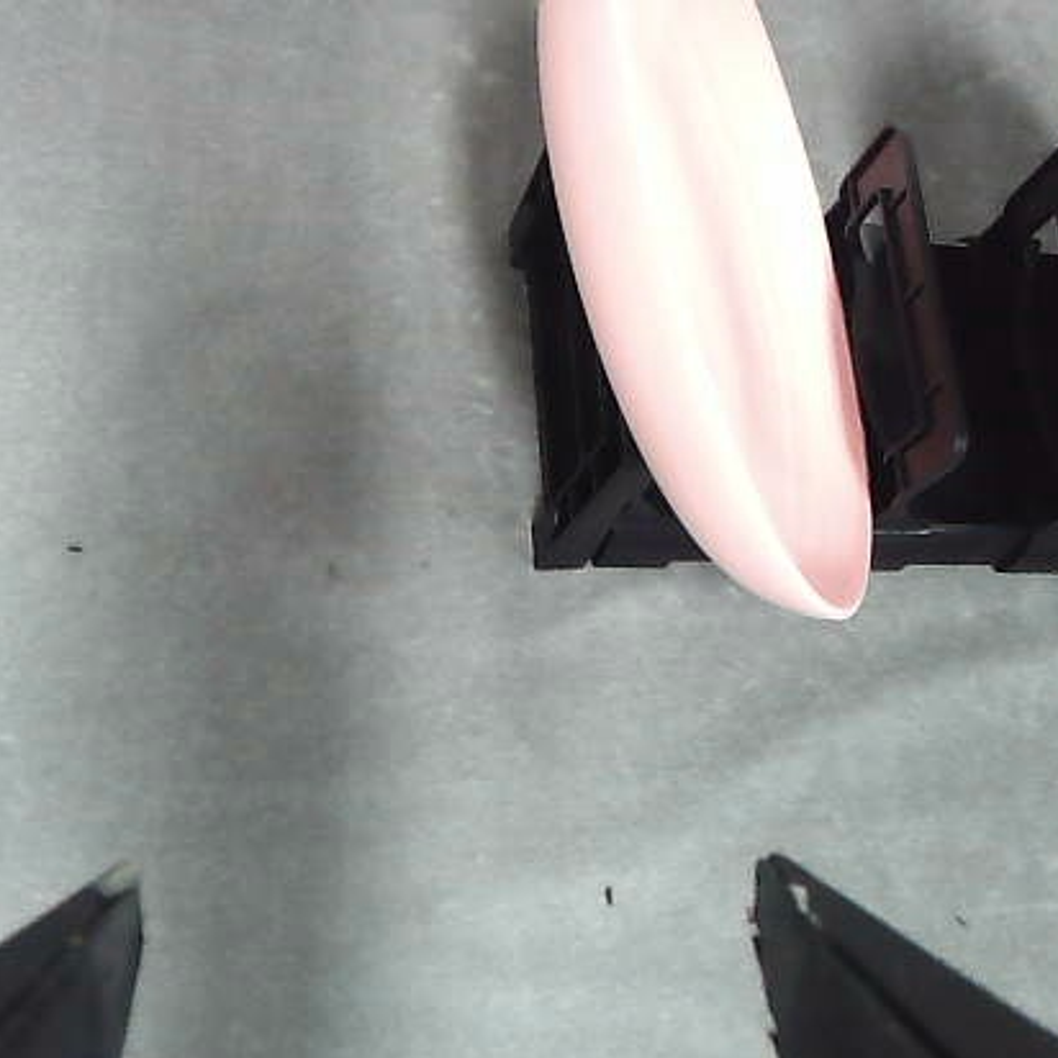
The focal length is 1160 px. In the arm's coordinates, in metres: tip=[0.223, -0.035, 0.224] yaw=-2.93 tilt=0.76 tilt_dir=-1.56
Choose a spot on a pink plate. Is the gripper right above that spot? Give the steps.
Pink plate: at (725, 168)
Going straight down, the gripper lands at: (313, 1012)
Error right in the image ≈ 0.089 m
Error up in the image ≈ 0.200 m
Image right, in the arm's axes = (cos(yaw), sin(yaw)) = (cos(-2.93), sin(-2.93)) = (-0.978, -0.210)
Image up, in the arm's axes = (-sin(yaw), cos(yaw)) = (0.210, -0.978)
Move = error right × image right + error up × image up = 0.089 × (-0.978, -0.210) + 0.200 × (0.210, -0.978) = (-0.045, -0.214) m
New position = tip + move = (0.223, -0.035) + (-0.045, -0.214) = (0.178, -0.249) m
Distance to move = √((-0.045)² + (-0.214)²) = 0.219 m
Lined up (within 0.02 m)? 0.219 ≥ 0.02, so no
